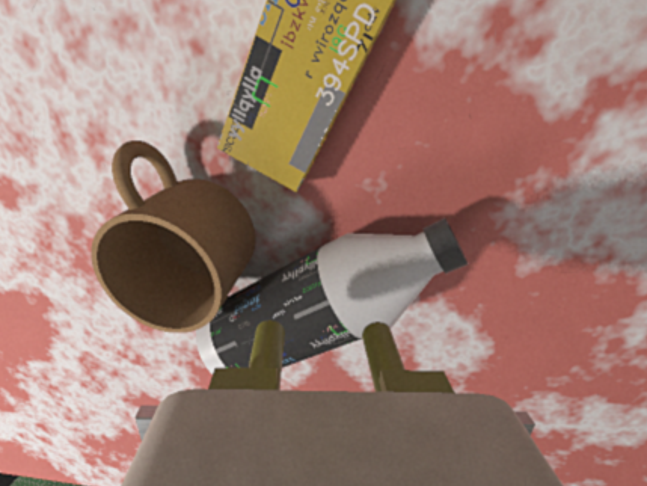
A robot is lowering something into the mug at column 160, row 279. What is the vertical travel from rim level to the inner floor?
6.7 cm
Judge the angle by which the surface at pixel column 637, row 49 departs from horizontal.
0°
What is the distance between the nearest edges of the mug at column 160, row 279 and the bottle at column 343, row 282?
0.4 cm
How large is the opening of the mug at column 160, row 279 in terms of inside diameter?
7.7 cm
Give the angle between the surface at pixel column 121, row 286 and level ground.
90°
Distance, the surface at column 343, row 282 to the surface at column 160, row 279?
14.6 cm
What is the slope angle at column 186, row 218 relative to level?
90°
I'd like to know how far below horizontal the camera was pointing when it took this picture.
63°
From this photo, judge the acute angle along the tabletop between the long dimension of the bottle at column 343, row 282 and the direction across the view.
33°
